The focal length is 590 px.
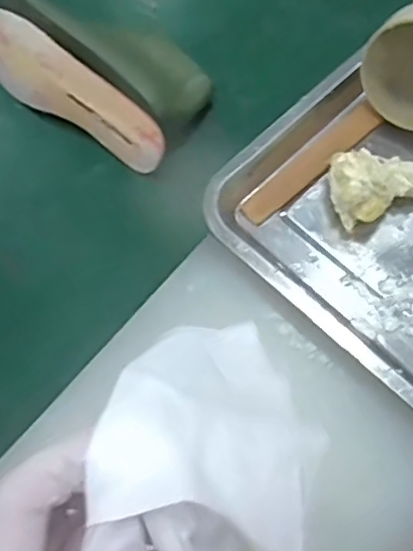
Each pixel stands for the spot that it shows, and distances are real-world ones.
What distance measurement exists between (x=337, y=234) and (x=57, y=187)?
249 mm

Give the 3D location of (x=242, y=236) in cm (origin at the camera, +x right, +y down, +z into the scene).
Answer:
(2.8, -3.0, 43.8)

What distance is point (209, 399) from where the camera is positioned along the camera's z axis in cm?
22.5

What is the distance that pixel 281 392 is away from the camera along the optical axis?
0.264 metres

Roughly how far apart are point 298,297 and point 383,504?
14.7 cm

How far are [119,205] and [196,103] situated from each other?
11.4 centimetres

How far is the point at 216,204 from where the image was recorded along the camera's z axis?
43.8 centimetres

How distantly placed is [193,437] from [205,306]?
8.99 inches

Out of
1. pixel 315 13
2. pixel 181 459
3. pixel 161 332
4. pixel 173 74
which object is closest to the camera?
pixel 181 459

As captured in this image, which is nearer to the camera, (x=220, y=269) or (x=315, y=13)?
(x=220, y=269)

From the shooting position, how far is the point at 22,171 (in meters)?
0.532

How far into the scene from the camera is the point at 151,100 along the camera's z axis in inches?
19.54

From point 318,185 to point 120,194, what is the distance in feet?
0.578

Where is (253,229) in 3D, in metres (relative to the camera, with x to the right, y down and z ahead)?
(0.037, -0.036, 0.448)

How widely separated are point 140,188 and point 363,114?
20.2cm

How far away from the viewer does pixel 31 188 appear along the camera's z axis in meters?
0.527

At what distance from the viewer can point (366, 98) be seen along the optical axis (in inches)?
18.30

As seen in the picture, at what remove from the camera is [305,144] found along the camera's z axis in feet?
1.538

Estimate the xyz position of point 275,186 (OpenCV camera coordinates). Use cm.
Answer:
(5.6, -7.1, 46.2)

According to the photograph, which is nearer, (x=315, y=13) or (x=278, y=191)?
(x=278, y=191)

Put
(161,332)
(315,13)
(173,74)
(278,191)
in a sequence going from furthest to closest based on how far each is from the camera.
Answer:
(315,13), (173,74), (278,191), (161,332)

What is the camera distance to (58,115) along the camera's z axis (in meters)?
0.541

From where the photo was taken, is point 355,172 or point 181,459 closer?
point 181,459
